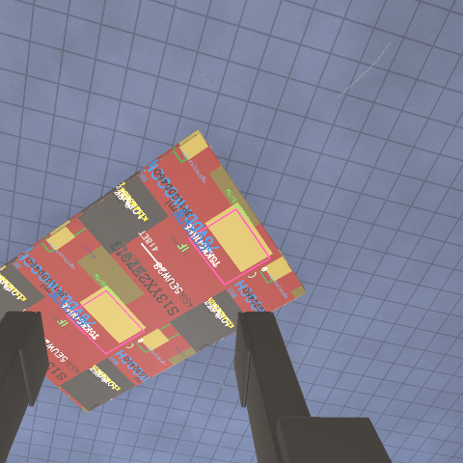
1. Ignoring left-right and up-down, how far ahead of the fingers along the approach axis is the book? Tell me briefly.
Still 0.093 m.
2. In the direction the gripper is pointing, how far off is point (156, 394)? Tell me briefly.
Roughly 0.105 m.
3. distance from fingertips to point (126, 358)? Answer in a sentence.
That's about 0.134 m.
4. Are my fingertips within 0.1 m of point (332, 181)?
No
